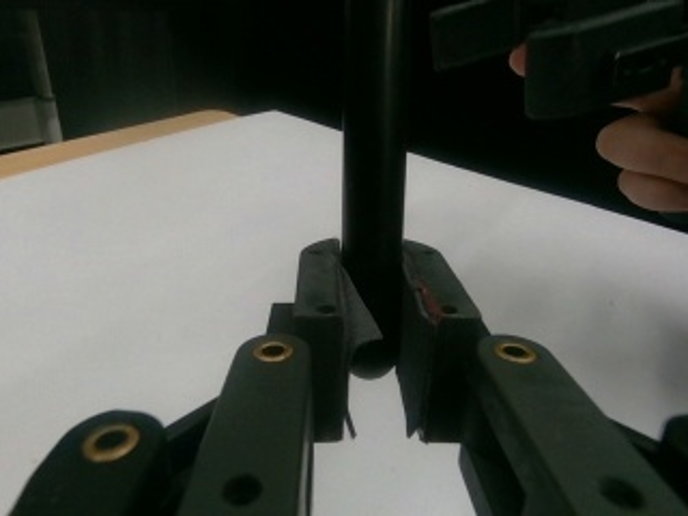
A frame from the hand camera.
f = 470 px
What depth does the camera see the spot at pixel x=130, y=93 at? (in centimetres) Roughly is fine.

191 centimetres

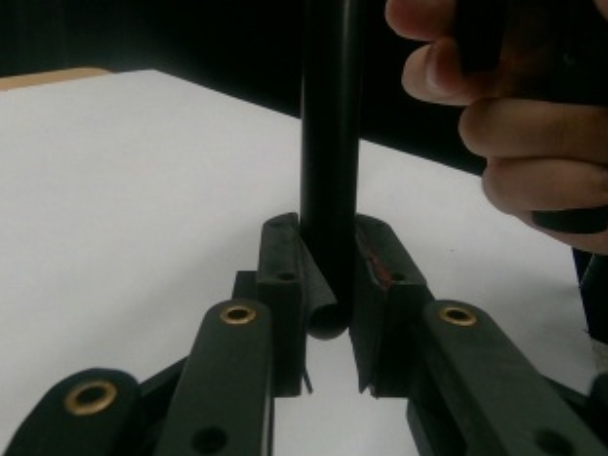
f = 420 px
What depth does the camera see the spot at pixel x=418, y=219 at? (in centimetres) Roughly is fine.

33 centimetres

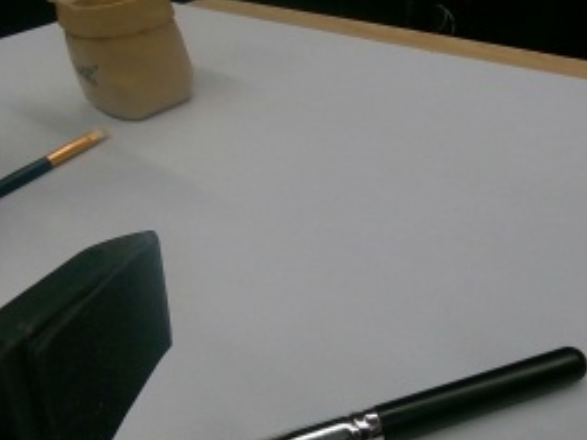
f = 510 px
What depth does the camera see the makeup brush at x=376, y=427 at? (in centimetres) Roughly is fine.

15 centimetres

